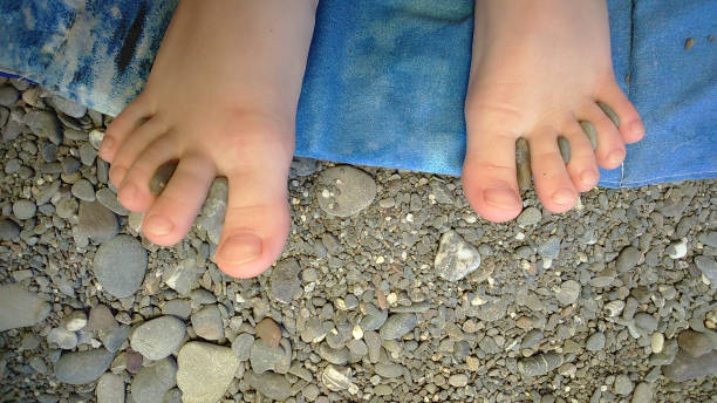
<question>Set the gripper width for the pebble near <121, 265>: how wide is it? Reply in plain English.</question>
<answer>2.6 cm wide.</answer>
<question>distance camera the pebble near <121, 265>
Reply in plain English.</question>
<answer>45.0 cm or so.</answer>
